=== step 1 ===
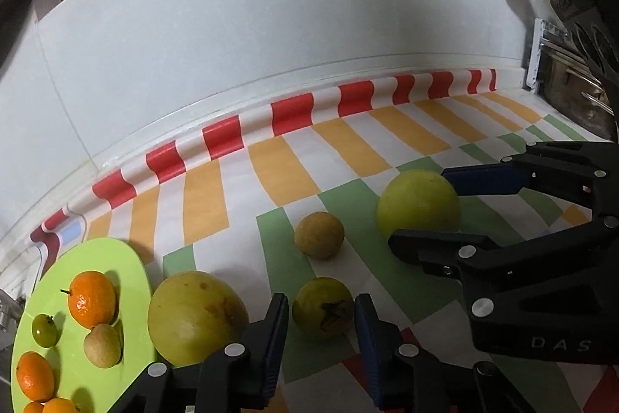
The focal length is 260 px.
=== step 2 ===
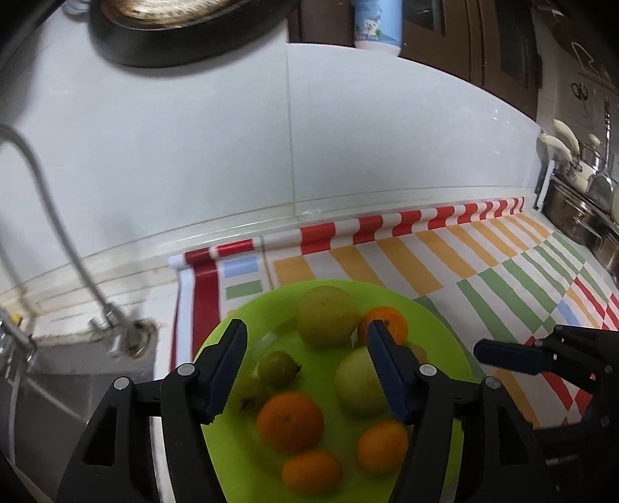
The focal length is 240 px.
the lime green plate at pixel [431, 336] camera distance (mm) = 179
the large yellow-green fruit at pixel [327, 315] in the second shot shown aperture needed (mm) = 53
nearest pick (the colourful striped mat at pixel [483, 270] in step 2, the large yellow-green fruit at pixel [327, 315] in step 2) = large yellow-green fruit
